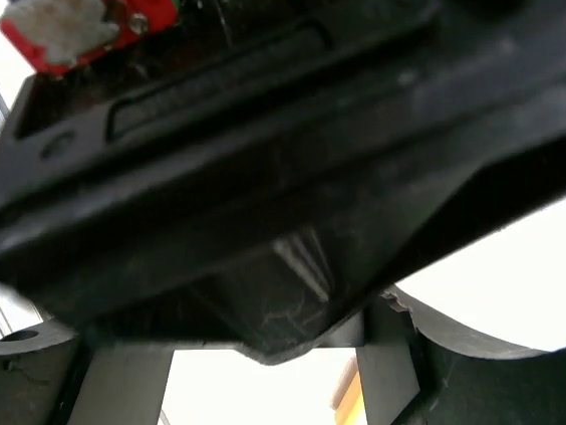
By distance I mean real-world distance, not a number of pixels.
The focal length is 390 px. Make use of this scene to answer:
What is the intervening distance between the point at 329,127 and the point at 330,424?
10.06 inches

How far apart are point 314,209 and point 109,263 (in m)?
0.019

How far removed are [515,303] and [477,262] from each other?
0.114 feet

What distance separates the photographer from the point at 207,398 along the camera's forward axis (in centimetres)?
24.5

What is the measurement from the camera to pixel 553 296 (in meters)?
0.234

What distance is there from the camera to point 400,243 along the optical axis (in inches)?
2.60

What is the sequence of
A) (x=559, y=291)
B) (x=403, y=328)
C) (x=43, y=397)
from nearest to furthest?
(x=43, y=397) < (x=403, y=328) < (x=559, y=291)

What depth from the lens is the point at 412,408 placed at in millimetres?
77

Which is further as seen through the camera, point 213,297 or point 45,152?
point 213,297

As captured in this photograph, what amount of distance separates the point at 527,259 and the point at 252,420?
196mm

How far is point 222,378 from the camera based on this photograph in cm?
24.4

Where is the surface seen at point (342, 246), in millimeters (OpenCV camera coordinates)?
(9, 5, 61)

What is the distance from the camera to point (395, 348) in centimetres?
8.9

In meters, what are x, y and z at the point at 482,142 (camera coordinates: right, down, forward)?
(0.018, -0.006, 0.035)

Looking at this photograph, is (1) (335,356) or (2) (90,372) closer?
(2) (90,372)

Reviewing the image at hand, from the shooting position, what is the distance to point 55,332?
0.256 feet

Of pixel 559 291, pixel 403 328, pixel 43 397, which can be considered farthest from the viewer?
pixel 559 291

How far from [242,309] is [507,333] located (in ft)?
0.744

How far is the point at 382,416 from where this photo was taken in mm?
100

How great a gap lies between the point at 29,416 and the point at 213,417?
210 millimetres

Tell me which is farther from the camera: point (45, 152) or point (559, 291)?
point (559, 291)

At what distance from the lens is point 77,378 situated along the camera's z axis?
71mm

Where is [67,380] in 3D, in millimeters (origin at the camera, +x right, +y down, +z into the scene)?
(-38, 30, 68)
